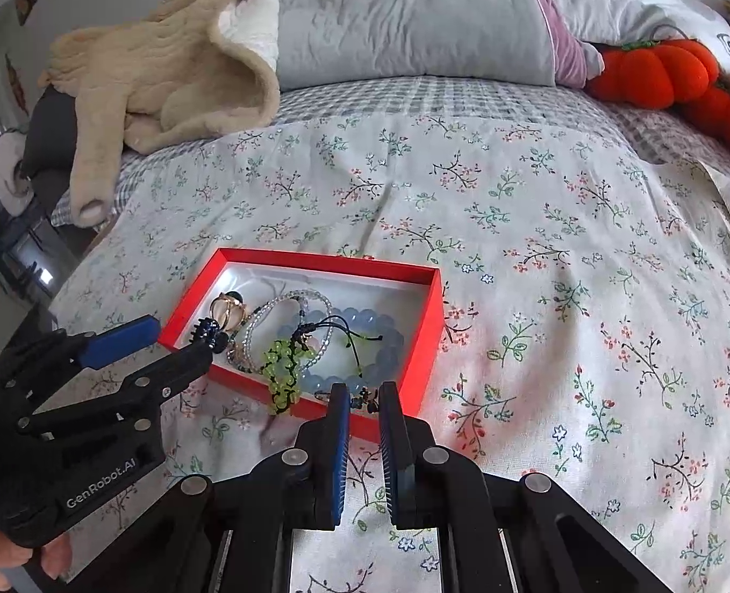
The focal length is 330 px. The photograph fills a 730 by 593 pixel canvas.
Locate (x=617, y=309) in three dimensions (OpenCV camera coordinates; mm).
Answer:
(189, 7, 195)

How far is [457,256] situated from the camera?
0.259m

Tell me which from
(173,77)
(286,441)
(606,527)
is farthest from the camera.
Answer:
(173,77)

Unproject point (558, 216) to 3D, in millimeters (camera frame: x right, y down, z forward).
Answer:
(195, -82, 288)

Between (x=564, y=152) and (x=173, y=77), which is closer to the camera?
(x=564, y=152)

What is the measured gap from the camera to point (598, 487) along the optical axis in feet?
0.435

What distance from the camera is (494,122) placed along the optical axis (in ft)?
1.136

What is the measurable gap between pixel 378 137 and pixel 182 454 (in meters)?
0.393

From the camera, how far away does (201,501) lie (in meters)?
0.057

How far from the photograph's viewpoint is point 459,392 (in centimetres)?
19.4

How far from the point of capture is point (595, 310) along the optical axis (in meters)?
0.198

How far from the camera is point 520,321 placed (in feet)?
0.699

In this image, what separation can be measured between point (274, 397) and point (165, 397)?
53 millimetres

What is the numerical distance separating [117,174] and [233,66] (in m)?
0.408

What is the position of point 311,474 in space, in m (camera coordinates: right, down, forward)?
(-0.014, 0.045, 0.074)

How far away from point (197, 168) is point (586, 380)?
0.587 m

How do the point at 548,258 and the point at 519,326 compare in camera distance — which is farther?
the point at 548,258

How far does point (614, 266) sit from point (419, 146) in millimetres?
252

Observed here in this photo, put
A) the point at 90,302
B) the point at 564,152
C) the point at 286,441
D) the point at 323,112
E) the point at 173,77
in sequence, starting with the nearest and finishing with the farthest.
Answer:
the point at 286,441 → the point at 564,152 → the point at 90,302 → the point at 323,112 → the point at 173,77

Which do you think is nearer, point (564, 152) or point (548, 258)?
point (548, 258)

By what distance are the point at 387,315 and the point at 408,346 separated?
0.079 feet

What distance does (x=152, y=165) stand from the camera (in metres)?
0.562

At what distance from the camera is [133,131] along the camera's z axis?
2.331 feet
